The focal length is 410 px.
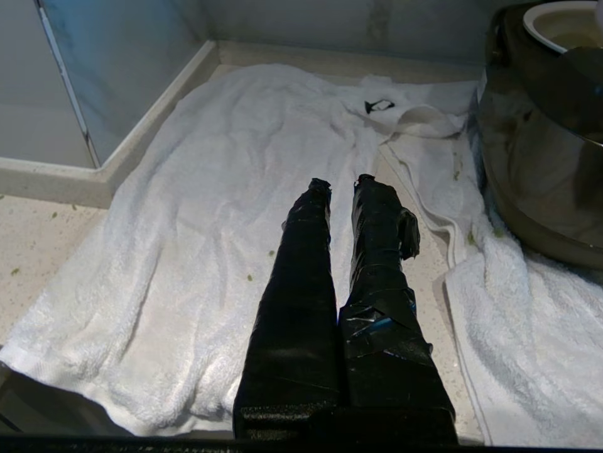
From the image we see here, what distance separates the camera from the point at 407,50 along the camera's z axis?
0.730 m

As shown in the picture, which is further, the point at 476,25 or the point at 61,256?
the point at 476,25

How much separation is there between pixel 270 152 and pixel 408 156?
18.7 cm

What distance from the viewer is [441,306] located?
0.390 m

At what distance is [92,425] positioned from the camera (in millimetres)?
330

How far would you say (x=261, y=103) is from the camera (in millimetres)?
654

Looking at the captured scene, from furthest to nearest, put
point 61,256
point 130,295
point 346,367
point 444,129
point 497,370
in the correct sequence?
1. point 444,129
2. point 61,256
3. point 130,295
4. point 497,370
5. point 346,367

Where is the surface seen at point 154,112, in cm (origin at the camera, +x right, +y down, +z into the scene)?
(-19.9, -15.3, 55.3)

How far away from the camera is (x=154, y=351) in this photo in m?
0.345

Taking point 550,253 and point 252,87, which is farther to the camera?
point 252,87

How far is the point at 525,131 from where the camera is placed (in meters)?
0.371

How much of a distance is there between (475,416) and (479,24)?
2.018 ft

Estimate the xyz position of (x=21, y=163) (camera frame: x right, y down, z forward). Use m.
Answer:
(-0.319, -0.071, 0.456)

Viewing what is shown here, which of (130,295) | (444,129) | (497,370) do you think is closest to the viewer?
(497,370)

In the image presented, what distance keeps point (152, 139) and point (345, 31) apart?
0.397 m

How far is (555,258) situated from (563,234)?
0.039 meters

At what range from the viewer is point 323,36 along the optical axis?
0.736 metres

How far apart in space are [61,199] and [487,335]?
0.468m

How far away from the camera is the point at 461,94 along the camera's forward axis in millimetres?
647

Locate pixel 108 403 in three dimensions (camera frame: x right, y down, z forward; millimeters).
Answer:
(-152, 140, 316)

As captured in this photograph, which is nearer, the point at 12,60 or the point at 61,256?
the point at 12,60

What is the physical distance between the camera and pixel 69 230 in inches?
17.45

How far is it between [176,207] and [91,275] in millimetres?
119
